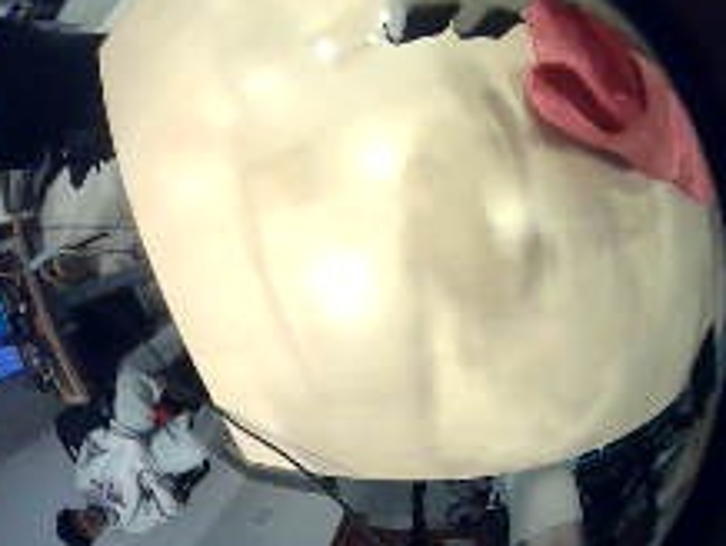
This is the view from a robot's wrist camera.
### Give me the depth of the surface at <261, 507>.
1168 millimeters

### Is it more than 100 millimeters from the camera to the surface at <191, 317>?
yes

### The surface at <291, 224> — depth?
201 millimeters

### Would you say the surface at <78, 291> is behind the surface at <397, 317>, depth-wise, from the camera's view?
yes

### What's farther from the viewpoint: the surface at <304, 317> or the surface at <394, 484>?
the surface at <394, 484>

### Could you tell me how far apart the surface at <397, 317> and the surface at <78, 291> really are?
1085 millimeters

